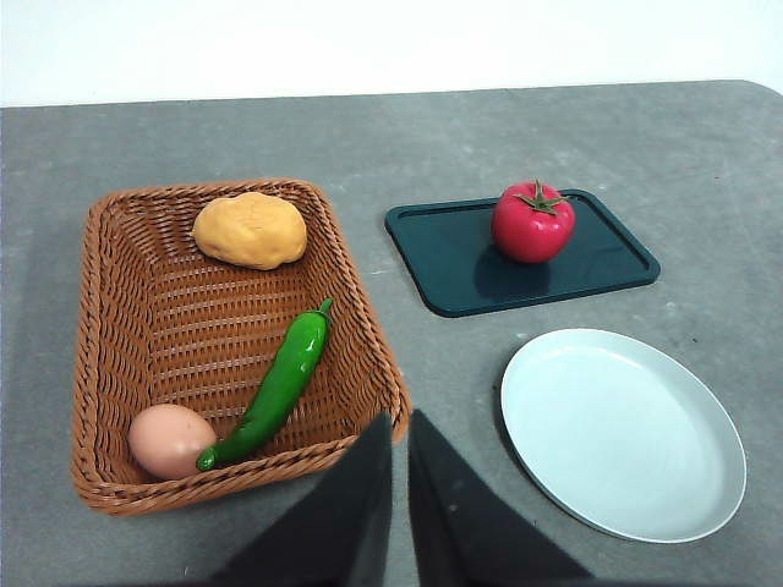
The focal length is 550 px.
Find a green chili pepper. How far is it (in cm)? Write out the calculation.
Location: (279, 385)
Edge pixels: (261, 381), (295, 405)
Span in the image = √((295 - 261)² + (405 - 381)²) = 42 px
Real span ≈ 2.9 cm
Depth = focal length · real span / span in the image = 550 · 2.9 / 42 = 38.0 cm
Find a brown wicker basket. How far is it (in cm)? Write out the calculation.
Location: (108, 355)
Edge pixels: (76, 366), (366, 295)
Span in the image = √((366 - 76)² + (366 - 295)²) = 299 px
Real span ≈ 19.8 cm
Depth = focal length · real span / span in the image = 550 · 19.8 / 299 = 36.4 cm
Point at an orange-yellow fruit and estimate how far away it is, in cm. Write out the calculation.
Location: (251, 228)
Edge pixels: (197, 216), (307, 243)
Span in the image = √((307 - 197)² + (243 - 216)²) = 113 px
Real span ≈ 9.2 cm
Depth = focal length · real span / span in the image = 550 · 9.2 / 113 = 44.8 cm
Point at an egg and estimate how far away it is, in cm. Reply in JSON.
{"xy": [169, 442], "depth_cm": 33.7}
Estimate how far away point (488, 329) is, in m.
0.51
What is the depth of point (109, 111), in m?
0.69
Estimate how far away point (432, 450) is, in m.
0.10
